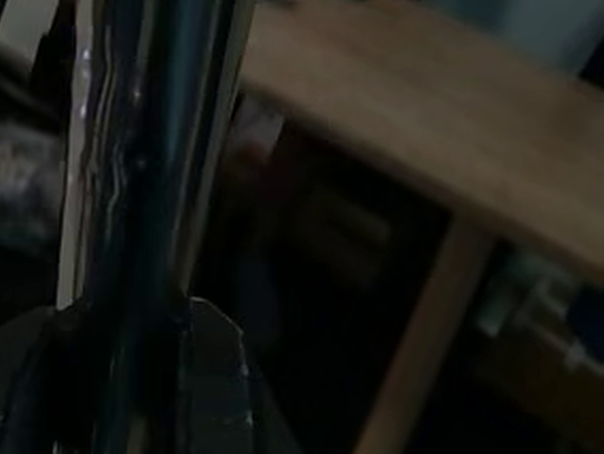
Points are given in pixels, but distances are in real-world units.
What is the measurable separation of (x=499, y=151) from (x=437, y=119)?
0.064 m

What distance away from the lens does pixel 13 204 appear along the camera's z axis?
4.783 feet

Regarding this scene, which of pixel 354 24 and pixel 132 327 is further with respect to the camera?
pixel 354 24

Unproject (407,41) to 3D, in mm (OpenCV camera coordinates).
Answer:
(123, -220, 1040)

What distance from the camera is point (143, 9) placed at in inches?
3.17

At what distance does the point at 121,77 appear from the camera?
84 mm

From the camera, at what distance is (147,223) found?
0.091m

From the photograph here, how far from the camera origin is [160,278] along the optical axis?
9.5 cm

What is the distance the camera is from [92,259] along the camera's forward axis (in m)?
0.094

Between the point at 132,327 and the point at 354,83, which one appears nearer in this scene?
the point at 132,327

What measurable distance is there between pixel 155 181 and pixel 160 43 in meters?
0.015

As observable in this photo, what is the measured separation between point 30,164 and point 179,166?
1487mm

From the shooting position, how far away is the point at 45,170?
4.886ft

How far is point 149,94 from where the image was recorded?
0.276 feet

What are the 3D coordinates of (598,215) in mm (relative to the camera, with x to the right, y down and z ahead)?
(260, -10, 800)

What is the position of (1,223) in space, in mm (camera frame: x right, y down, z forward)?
(-528, -5, 1455)

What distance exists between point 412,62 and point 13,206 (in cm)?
80.2

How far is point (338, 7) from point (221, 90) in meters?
0.994

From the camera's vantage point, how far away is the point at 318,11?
996 millimetres
